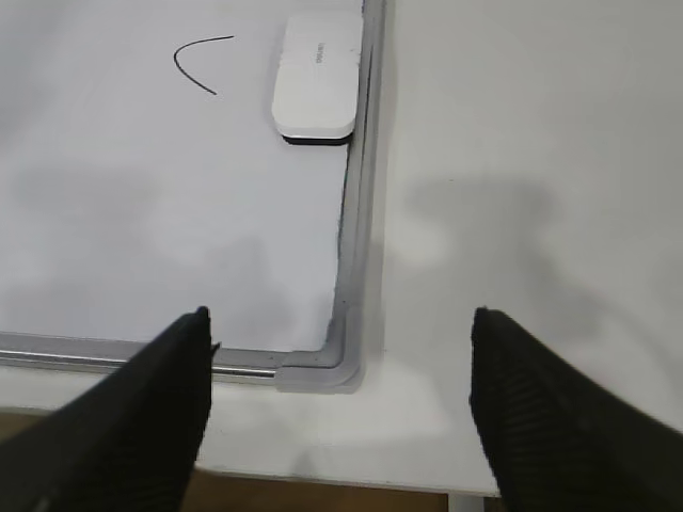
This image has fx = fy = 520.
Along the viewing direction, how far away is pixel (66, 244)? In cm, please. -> Around 34.9 centimetres
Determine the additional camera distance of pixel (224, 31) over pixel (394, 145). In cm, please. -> Around 6.7 centimetres
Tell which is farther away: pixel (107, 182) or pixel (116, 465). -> Pixel (107, 182)
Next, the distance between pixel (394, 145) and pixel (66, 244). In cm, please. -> Around 23.9 centimetres
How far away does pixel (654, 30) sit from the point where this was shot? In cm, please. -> Around 47.1 centimetres
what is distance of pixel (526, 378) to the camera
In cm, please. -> Around 9.1 centimetres
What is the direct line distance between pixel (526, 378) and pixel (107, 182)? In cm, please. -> Around 35.5 centimetres
